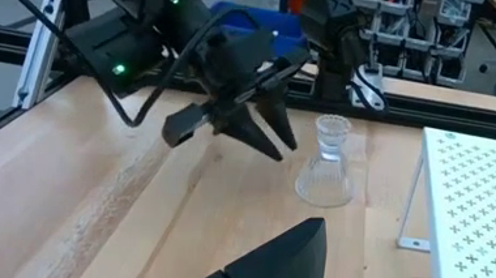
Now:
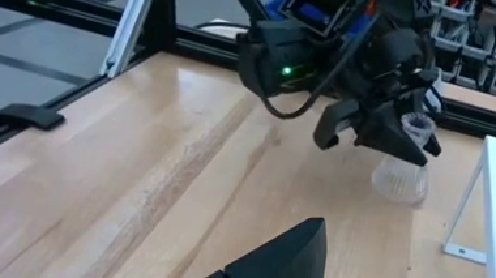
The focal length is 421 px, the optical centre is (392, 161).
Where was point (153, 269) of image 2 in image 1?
out of view
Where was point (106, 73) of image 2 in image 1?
[20, 105]
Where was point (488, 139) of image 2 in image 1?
[426, 130]
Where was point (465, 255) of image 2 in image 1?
[419, 246]
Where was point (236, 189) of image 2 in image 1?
[178, 211]
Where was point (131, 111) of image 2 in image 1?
[53, 143]
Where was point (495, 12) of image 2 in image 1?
[433, 2]
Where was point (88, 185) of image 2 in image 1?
[8, 229]
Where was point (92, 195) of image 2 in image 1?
[14, 238]
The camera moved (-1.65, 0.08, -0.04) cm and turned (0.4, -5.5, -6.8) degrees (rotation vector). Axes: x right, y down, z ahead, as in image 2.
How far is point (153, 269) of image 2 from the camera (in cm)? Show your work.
Same point in image 1: out of view, so can't triangulate
Depth ≈ 34.6 cm
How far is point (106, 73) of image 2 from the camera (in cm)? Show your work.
Same point in image 1: (20, 105)
Lens distortion: too large to triangulate
Depth ≈ 55.9 cm
